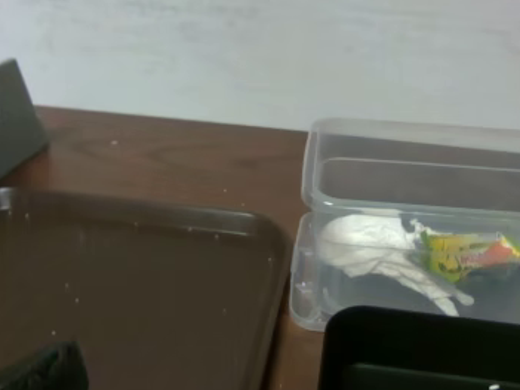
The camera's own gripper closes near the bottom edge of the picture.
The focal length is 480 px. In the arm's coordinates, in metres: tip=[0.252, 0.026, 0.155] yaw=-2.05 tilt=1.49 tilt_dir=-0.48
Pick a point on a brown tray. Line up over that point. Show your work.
Brown tray: at (28, 270)
Spot straight below the gripper: below the picture
Gap right in the picture ≈ -0.210 m
Gap up in the picture ≈ 0.221 m
Picture right, in the arm's axes = (cos(yaw), sin(yaw)) = (cos(-2.05), sin(-2.05)) = (-0.461, -0.887)
Picture up, in the arm's axes = (-sin(yaw), cos(yaw)) = (0.887, -0.461)
Move = gap right × picture right + gap up × picture up = -0.210 × (-0.461, -0.887) + 0.221 × (0.887, -0.461) = (0.293, 0.084) m
Goal = tip + move = (0.252, 0.026) + (0.293, 0.084) = (0.545, 0.110) m
Distance to move = √(0.293² + 0.084²) = 0.305 m
Lined up to begin with (within 0.02 m)? 0.305 ≥ 0.02, so no
